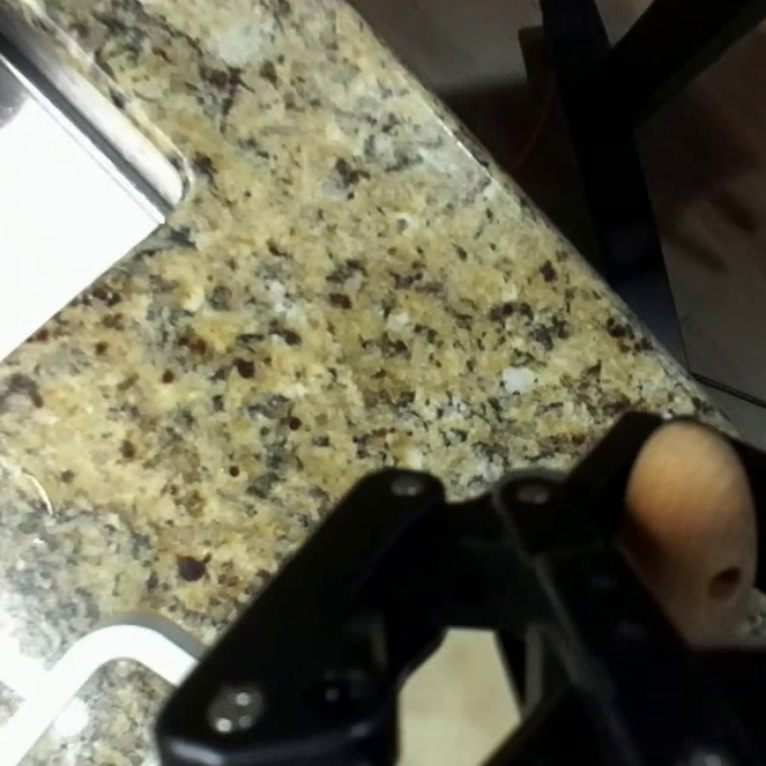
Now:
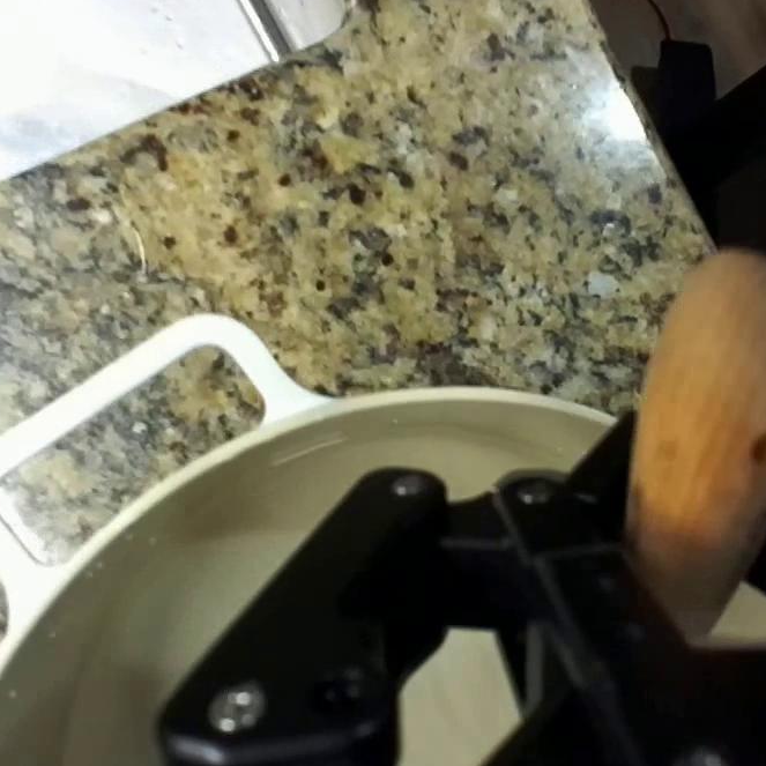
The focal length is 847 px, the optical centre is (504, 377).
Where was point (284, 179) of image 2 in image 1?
[167, 376]
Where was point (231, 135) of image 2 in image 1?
[99, 348]
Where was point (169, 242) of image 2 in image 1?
[67, 476]
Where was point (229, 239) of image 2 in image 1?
[127, 454]
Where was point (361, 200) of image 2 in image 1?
[251, 372]
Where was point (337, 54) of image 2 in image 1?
[185, 231]
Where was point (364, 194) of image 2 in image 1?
[253, 365]
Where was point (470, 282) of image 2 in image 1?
[385, 419]
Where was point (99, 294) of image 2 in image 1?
[11, 551]
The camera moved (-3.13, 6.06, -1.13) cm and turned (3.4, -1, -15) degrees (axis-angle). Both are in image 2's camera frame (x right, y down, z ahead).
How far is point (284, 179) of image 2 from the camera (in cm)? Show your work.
Match in image 1: (167, 376)
Lens distortion: small
Without the rotation = (167, 376) rotated by (-3.4, 1, 15) degrees = (189, 341)
Parallax in y = 341 − 179 = 162 px
Pixels from centre = 341 − 377 = -36 px
Depth = (focal length × move down − pixels from centre × move ahead) ÷ parallax = (847 × 6.06 − (-36) × (-1.13)) ÷ 162 = (5132.82 − 40.68) ÷ 162 = 5092.14 ÷ 162 = 31.4 cm
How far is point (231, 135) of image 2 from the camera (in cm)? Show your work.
Match in image 1: (99, 348)
Lens distortion: small
Without the rotation = (99, 348) rotated by (-3.4, 1, 15) degrees = (133, 297)
Parallax in y = 297 − 135 = 162 px
Pixels from centre = 297 − 377 = -80 px
Depth = (focal length × move down − pixels from centre × move ahead) ÷ parallax = (847 × 6.06 − (-80) × (-1.13)) ÷ 162 = (5132.82 − 90.4) ÷ 162 = 5042.42 ÷ 162 = 31.1 cm
